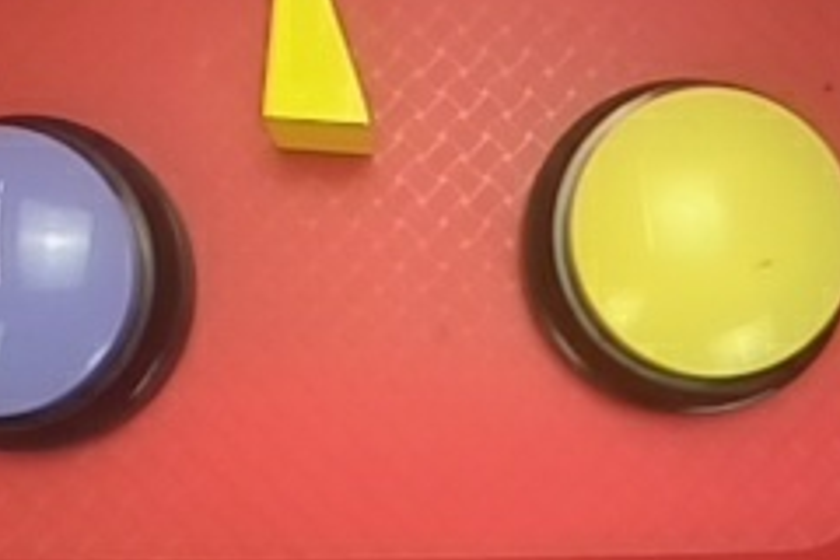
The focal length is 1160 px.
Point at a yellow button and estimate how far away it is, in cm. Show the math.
Location: (698, 243)
Opposite edges: (672, 374), (742, 92)
Span in pixels = sqrt((742 - 672)^2 + (374 - 92)^2) = 291 px
Actual span ≈ 7.2 cm
Depth = focal length * actual span / span in pixels = 1160 * 7.2 / 291 = 28.7 cm
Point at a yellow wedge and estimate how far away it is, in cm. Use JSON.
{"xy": [313, 33], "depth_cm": 28.5}
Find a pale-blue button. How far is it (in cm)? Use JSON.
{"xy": [15, 278], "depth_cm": 27.5}
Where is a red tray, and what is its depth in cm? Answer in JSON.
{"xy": [449, 558], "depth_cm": 30.4}
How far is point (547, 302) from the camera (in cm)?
30.3
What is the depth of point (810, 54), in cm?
31.8
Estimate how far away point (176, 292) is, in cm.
29.7
